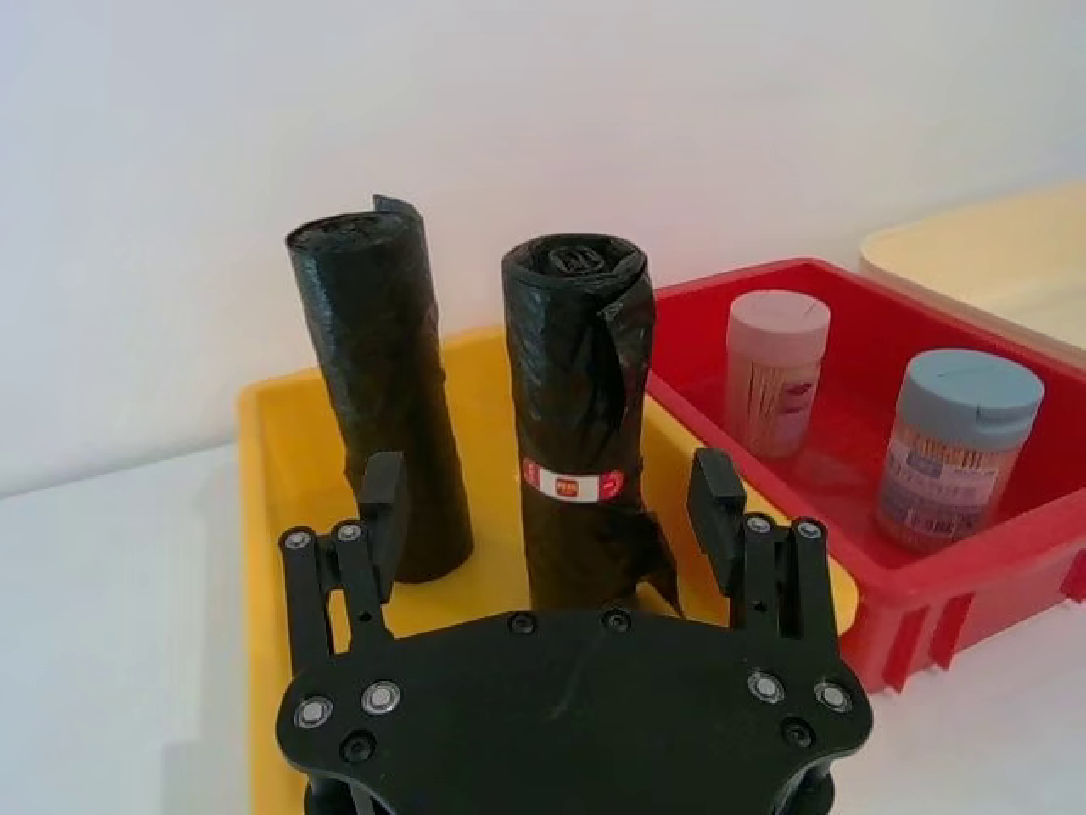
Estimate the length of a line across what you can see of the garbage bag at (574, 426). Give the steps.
True size ≈ 4.5 cm
Opposite edges: (516, 432), (642, 421)
Size in pixels = sqrt((642 - 516)^2 + (432 - 421)^2) = 126 px
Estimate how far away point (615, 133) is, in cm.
41.9
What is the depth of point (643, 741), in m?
0.10
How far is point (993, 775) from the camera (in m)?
0.23
